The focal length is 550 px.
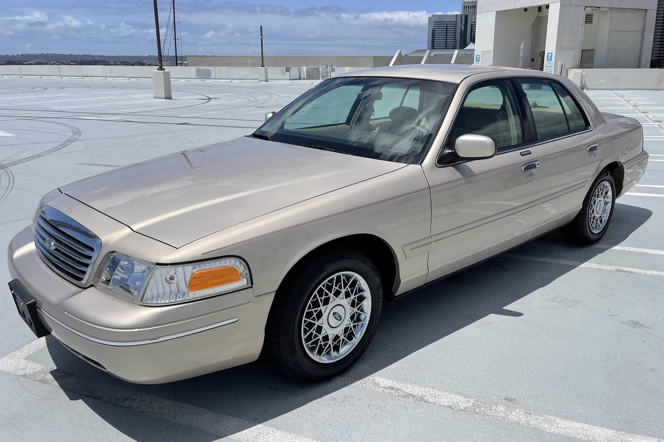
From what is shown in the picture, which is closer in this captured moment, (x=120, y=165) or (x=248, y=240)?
(x=248, y=240)

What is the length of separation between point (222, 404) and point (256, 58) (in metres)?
61.5

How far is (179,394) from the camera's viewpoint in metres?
3.00

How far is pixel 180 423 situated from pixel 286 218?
1.16m

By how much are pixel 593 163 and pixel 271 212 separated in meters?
3.34

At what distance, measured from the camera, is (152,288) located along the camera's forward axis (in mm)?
2402

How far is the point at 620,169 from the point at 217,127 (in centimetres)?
961

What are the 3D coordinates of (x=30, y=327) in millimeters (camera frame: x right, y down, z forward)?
(-1547, 544, 2826)

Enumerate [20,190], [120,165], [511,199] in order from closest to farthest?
1. [511,199]
2. [20,190]
3. [120,165]

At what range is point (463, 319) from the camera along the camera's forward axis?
151 inches

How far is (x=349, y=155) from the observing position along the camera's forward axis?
3475mm

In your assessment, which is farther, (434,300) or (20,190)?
(20,190)

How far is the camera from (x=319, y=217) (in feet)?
9.16

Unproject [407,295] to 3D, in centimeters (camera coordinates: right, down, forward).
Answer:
(47, 47, 348)

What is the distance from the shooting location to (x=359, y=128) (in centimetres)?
386

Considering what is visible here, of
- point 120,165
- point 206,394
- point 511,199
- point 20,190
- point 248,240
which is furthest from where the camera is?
point 120,165

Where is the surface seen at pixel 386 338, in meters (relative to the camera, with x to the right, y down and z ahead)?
(0.35, 0.76, 3.59)

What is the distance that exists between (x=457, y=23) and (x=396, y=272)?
69.8 m

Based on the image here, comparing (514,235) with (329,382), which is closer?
(329,382)

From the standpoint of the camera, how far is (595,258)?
5.03m

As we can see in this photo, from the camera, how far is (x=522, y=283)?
447 centimetres

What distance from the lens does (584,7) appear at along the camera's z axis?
107 feet

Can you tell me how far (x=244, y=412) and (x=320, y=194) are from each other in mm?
1197
